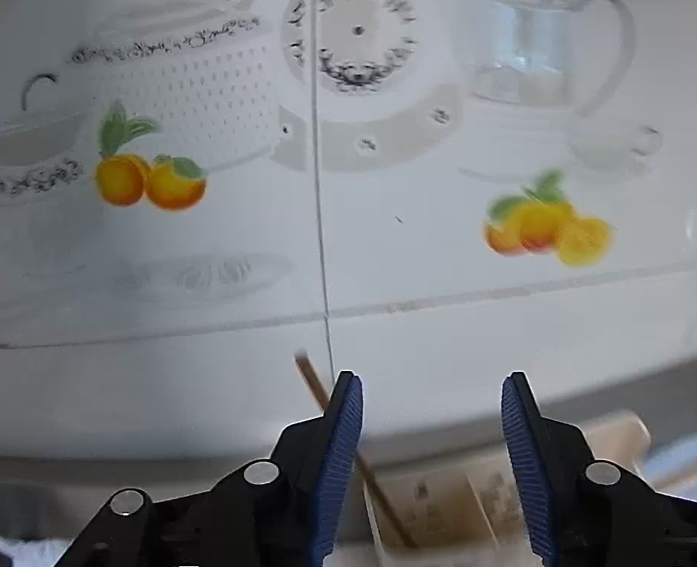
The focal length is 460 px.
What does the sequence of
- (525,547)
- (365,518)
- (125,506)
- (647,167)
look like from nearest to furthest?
(125,506) < (525,547) < (647,167) < (365,518)

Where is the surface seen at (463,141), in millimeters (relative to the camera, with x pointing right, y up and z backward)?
(63, 80, -245)

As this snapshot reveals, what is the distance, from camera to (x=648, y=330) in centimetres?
33.7

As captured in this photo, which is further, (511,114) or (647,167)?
(647,167)

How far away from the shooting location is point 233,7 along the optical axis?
19.7cm

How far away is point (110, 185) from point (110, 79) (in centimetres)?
5.8

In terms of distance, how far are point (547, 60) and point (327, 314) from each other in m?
0.202

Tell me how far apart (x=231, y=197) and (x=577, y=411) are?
1.012 feet

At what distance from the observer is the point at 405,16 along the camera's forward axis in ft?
0.688

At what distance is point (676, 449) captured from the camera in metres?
0.380

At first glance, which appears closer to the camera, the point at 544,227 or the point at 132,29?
the point at 132,29

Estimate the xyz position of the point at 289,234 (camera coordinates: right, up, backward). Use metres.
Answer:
(-0.034, 0.027, -0.257)

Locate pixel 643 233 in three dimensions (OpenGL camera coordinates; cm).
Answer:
(21.7, 3.6, -29.0)

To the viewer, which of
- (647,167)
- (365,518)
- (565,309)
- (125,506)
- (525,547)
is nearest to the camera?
(125,506)

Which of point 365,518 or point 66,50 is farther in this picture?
point 365,518

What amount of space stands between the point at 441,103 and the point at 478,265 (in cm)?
10.5

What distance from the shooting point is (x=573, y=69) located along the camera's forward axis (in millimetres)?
230

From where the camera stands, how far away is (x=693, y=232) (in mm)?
297

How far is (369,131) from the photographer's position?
23.6 cm

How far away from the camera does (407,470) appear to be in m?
0.268

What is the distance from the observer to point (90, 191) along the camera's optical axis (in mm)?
228

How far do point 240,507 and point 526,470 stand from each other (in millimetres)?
57

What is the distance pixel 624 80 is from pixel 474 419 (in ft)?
0.896
